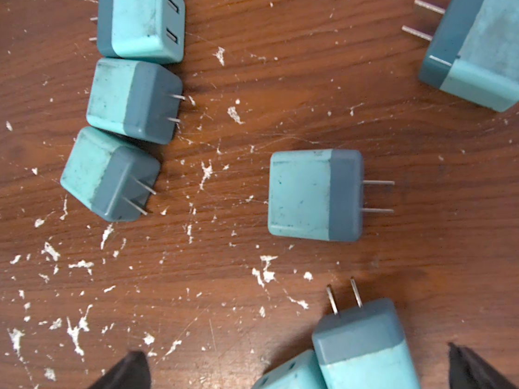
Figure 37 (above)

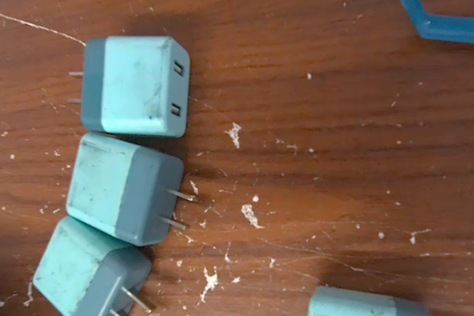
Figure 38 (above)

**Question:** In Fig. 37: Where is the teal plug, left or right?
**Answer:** Left.

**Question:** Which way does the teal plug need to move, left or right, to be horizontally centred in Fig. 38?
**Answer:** Right.

